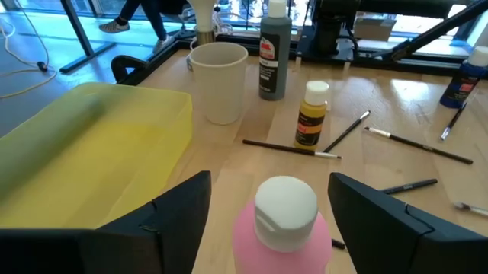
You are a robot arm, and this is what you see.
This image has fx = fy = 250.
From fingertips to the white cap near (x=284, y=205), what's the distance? 0.012 m
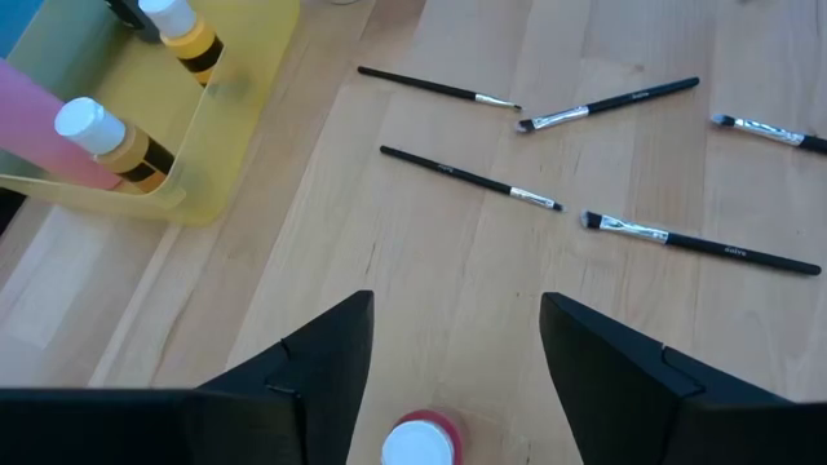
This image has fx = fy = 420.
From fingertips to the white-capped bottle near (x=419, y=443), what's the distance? 0.077 m
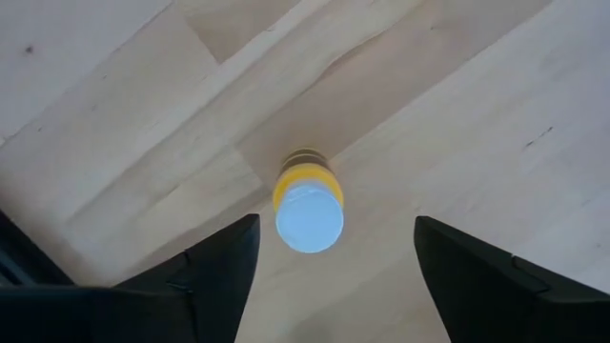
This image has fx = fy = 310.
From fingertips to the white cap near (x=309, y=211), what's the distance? 0.016 m
